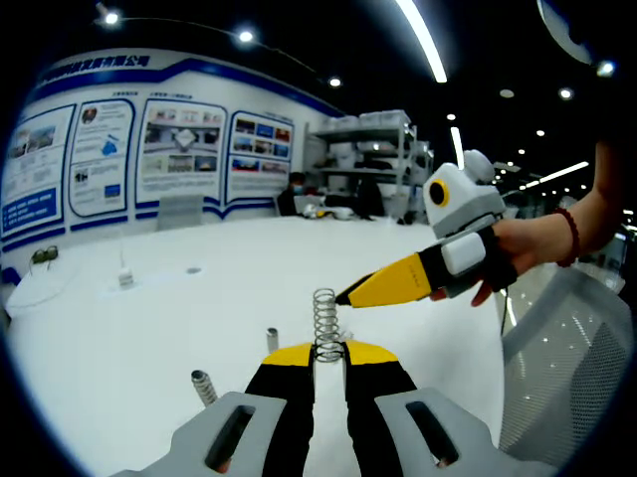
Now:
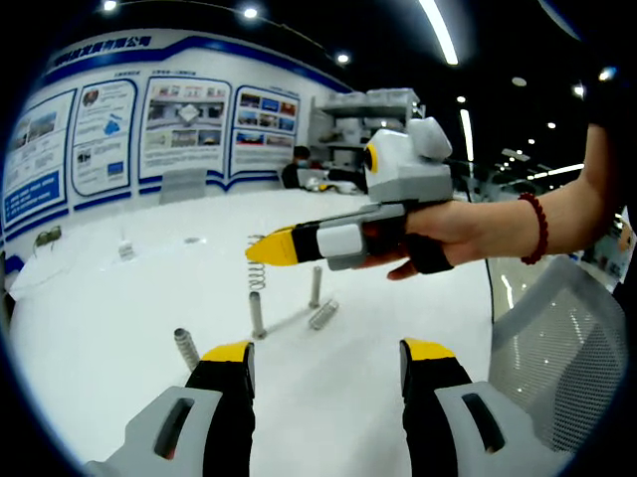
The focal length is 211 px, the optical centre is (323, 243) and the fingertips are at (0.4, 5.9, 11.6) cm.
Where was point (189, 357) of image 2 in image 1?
[208, 398]
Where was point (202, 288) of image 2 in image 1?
[210, 322]
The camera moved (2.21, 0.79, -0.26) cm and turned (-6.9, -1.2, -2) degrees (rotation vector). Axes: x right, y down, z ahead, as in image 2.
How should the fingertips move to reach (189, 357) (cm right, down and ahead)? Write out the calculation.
In image 1: (208, 398)
Lens distortion: too large to triangulate
Depth by eye ≈ 13.8 cm
Right of the camera ≈ -11.8 cm
Down from the camera ≈ 10.0 cm
From the fingertips = (right, down, depth) - fingertips = (-11.8, 10.0, 13.8) - (0.4, 5.9, 11.6) = (-12.2, 4.1, 2.2) cm
Between the fingers? no
